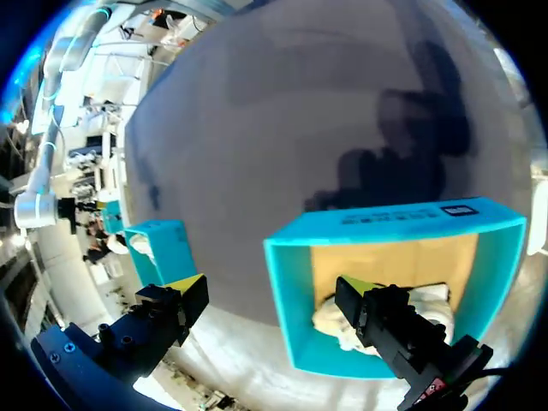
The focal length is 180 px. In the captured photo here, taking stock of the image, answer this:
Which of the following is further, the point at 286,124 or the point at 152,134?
the point at 152,134

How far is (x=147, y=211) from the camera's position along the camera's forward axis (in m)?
0.705

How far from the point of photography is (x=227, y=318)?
6.506 ft

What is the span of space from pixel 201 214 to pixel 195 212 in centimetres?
3.0

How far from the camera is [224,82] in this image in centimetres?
35.8

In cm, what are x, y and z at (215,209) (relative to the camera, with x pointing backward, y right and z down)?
(-45.3, -14.7, -0.1)

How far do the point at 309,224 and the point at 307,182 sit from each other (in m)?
0.100

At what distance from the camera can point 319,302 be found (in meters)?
0.353

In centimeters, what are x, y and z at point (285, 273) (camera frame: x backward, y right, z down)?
(-24.5, 1.9, 9.0)

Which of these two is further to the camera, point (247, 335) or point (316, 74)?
point (247, 335)

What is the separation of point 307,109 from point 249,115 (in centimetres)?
12.9

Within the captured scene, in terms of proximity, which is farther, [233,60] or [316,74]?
[233,60]

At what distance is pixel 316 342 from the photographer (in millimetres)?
310

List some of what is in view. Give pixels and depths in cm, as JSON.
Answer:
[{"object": "shoe", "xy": [339, 324], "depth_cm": 26.4}]

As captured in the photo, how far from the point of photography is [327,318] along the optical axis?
0.283m

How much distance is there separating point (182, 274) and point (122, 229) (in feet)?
3.988

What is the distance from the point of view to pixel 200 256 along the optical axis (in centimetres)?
53.7

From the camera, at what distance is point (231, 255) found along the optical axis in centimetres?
46.1
